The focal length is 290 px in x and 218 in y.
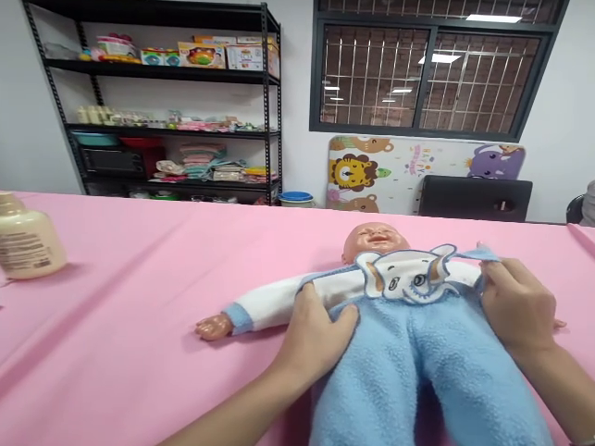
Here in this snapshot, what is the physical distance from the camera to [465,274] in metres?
0.387

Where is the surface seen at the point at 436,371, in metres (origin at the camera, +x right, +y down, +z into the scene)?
(0.118, 0.167, 0.245)

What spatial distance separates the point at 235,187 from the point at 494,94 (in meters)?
2.376

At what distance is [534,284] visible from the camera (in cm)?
25.7

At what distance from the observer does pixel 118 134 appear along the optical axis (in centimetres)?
242.0

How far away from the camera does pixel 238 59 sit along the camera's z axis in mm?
1815

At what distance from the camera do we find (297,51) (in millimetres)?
1968

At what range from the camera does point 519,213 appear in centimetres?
247.6

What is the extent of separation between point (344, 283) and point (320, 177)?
2043 mm

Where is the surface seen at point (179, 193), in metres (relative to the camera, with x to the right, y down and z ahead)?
(-0.969, -0.342, 2.673)

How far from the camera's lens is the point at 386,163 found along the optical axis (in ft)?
7.386

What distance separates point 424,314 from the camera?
0.949ft

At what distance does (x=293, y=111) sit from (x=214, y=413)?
2.345m

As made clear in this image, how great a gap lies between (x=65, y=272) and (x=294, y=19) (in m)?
2.378

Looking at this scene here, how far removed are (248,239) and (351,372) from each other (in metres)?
0.454

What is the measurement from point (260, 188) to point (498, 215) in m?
2.105

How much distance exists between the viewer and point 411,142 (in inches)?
87.00

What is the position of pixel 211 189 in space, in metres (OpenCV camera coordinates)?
(-0.688, -0.370, 2.547)
